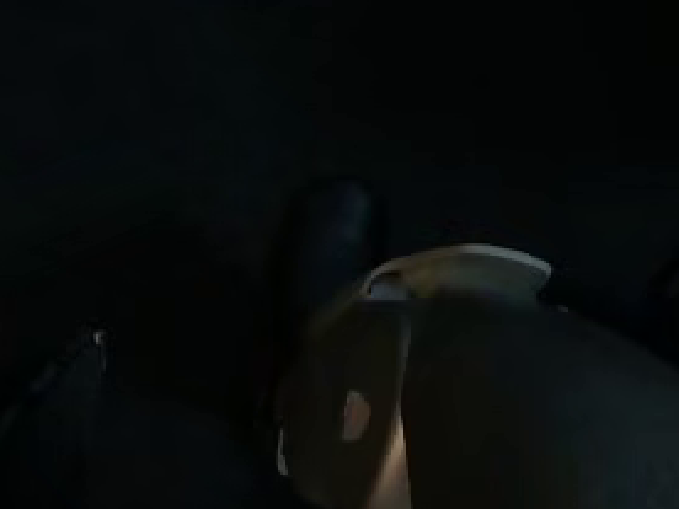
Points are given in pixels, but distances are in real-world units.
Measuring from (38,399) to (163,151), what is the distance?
0.53 meters

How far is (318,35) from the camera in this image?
0.60 metres

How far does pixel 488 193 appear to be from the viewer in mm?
630

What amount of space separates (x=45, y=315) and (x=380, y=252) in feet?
0.69

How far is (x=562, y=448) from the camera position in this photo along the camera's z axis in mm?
170

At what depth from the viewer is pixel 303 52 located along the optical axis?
601mm

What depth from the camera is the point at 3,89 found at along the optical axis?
58.8 cm

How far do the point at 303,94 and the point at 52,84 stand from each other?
0.488 feet

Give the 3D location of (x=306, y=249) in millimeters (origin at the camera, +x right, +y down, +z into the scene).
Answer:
(-20, -3, 616)

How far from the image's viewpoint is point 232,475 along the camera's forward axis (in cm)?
63.5

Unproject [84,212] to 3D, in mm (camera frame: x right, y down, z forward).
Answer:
(-153, -25, 603)

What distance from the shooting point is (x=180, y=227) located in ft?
2.00

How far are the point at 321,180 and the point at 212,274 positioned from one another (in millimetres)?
88

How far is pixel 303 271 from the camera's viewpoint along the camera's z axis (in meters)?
0.61

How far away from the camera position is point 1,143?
59.2 centimetres

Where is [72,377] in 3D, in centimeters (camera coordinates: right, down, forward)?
(-2.5, 1.2, 9.6)

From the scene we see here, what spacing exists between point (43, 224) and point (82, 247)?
2.7 centimetres

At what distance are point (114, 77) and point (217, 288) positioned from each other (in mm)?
142
